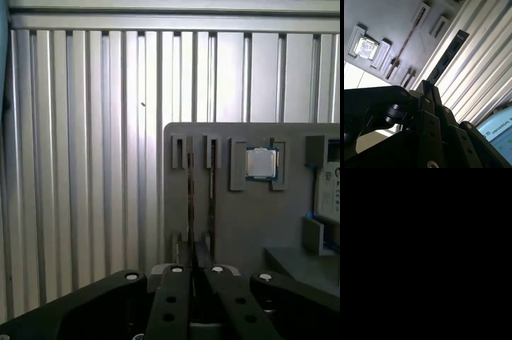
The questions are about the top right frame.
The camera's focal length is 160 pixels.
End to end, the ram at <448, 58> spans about 55 millimeters.
